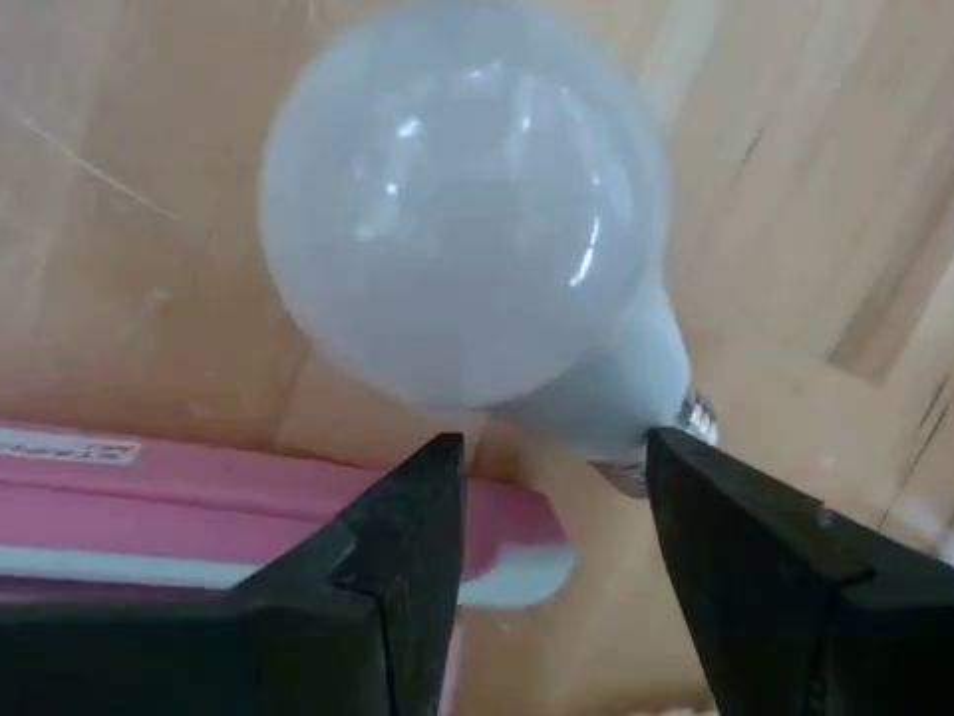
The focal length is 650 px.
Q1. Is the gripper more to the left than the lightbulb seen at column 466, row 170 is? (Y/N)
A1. N.

